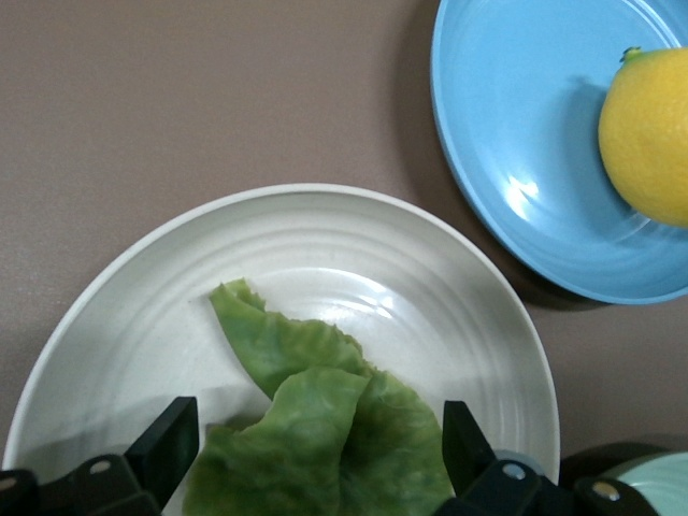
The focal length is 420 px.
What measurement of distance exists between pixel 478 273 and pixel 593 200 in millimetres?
91

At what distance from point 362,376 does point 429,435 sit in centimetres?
3.7

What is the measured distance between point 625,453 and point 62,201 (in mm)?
280

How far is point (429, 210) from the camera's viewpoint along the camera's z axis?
19.2cm

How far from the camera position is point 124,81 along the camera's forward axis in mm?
164

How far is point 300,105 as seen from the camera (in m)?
0.181

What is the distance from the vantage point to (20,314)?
15.0cm

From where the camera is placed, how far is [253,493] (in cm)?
14.3

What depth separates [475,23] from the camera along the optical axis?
0.654ft

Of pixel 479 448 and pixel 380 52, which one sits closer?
pixel 479 448

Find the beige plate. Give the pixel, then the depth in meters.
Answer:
(140, 312), 0.141 meters

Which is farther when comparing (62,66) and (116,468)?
(62,66)

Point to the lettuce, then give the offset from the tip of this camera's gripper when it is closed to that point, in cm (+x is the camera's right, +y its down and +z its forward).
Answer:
(312,419), offset (-0.2, -0.8, -2.0)

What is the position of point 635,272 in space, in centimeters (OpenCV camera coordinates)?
(14.6, 0.5, 20.9)

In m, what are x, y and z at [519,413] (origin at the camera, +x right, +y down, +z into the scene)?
(0.073, 0.064, 0.176)

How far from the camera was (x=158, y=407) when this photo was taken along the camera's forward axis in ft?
0.485

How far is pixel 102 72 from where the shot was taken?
16.2 cm

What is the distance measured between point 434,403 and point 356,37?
0.546 ft
